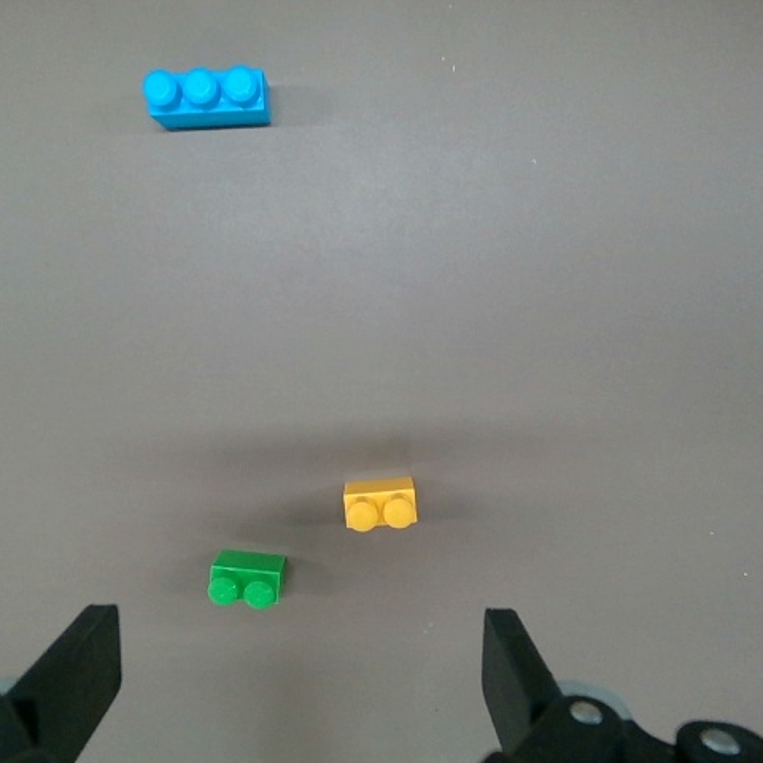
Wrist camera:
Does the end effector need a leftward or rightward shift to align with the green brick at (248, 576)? left
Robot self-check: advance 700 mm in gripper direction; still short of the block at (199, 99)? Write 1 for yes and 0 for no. 0
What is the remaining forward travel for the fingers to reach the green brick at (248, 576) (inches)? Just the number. 14.0
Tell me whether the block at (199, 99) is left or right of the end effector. left
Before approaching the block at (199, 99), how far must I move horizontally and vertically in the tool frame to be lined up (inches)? left by 4.0, up by 10.1
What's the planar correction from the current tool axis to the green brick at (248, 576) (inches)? left by 2.8, down by 5.2
